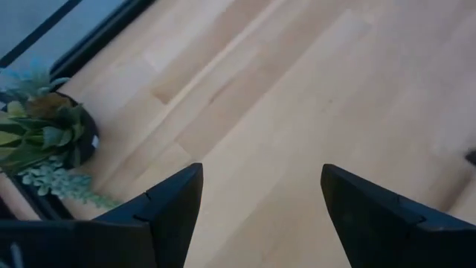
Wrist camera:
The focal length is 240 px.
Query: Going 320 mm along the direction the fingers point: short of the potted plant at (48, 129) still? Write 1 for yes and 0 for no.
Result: 0
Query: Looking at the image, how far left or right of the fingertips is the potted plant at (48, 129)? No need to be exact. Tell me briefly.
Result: Maybe 202 mm left.
